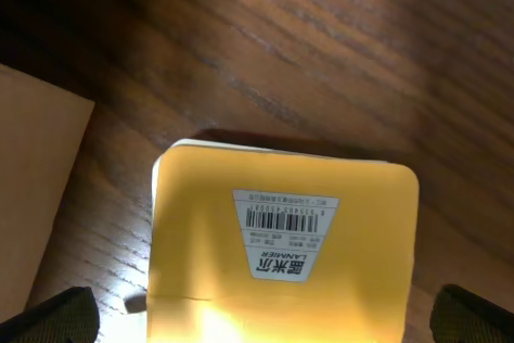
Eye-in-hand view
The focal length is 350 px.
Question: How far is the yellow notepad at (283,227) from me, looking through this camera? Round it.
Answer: approximately 4 in

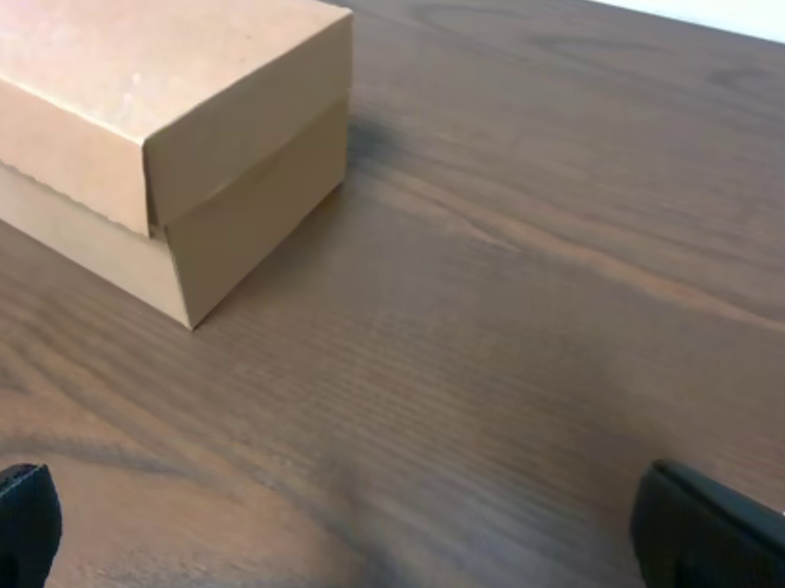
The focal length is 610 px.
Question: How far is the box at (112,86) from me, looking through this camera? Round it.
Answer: approximately 9 in

